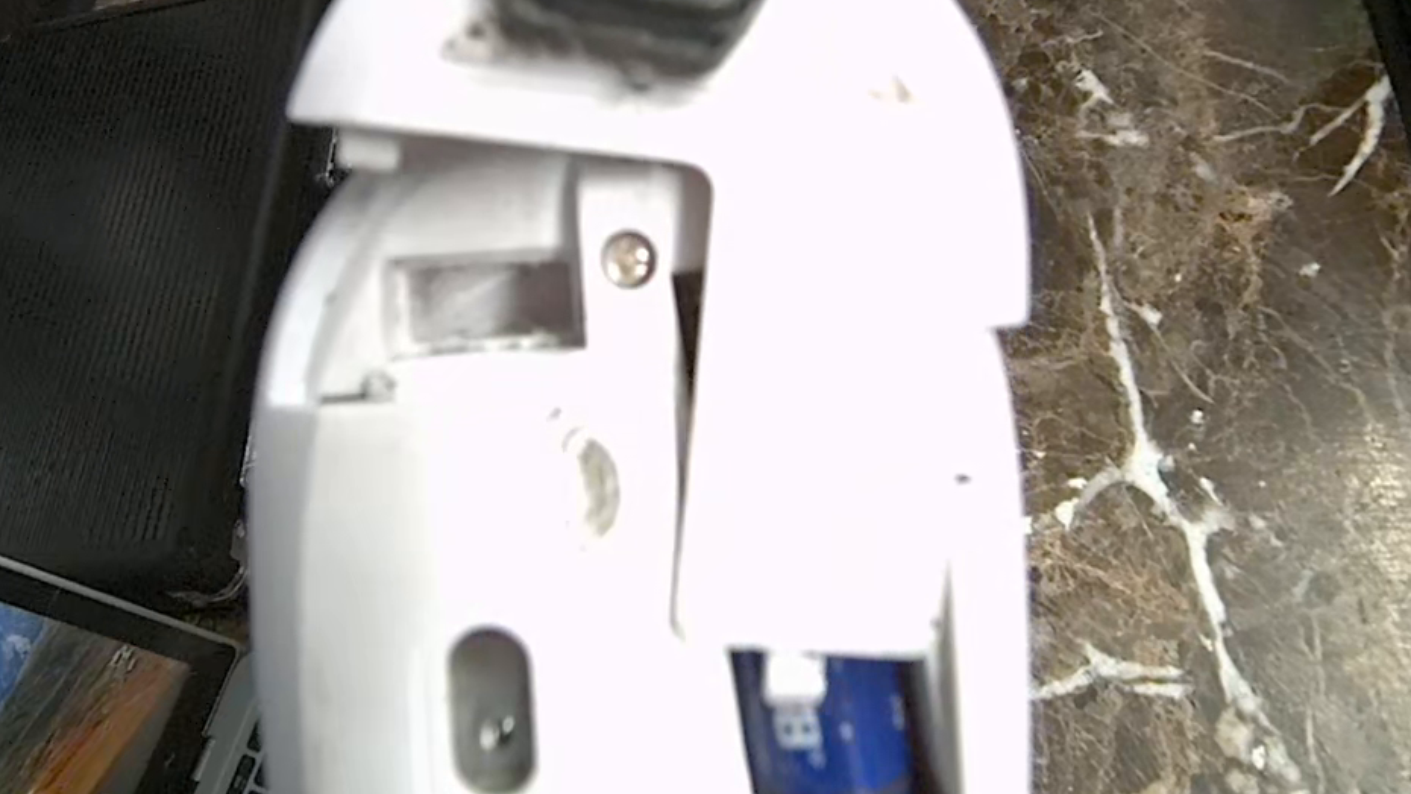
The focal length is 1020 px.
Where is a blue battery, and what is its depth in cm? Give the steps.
Location: (836, 743)
Edge pixels: (746, 744), (918, 725)
Size in pixels = √((918 − 746)² + (744 − 725)²) = 173 px
Real size ≈ 1.2 cm
Depth = focal length × real size / size in pixels = 1020 × 1.2 / 173 = 7.1 cm
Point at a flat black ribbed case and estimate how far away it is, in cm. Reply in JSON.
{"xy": [82, 283], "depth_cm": 46.2}
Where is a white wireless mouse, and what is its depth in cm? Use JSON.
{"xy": [618, 519], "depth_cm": 7.1}
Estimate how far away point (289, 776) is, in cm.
7.2
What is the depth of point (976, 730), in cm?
7.1
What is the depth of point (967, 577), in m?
0.071
